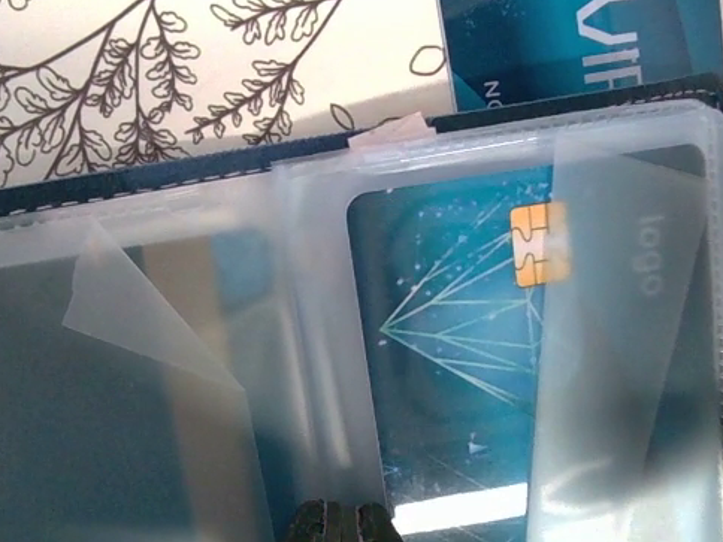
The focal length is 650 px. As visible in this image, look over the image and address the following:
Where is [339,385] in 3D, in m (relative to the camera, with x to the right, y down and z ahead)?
(-0.003, 0.015, 0.086)

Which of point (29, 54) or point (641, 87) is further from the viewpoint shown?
point (641, 87)

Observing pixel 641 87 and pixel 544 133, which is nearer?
pixel 544 133

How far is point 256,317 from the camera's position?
8.3 cm

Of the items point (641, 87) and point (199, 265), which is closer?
point (199, 265)

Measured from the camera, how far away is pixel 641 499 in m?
0.099

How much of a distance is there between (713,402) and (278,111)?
3.10 inches

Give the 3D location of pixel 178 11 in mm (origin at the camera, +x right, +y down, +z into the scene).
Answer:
(-24, -35, 87)

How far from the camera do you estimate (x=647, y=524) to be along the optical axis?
0.326ft

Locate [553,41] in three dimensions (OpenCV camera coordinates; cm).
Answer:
(3.0, -3.6, 10.6)

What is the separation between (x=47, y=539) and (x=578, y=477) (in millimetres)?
73

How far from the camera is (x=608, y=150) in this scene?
9.2 centimetres

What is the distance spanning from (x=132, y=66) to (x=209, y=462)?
5.3 cm

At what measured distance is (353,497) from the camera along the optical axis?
88 millimetres

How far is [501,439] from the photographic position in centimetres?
9.2

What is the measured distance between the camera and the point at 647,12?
0.366ft

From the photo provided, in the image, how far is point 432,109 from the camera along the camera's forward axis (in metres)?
0.100

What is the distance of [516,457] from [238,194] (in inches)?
2.12

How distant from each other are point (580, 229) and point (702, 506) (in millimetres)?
50

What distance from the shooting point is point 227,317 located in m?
0.081

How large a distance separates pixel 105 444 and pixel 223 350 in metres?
0.018
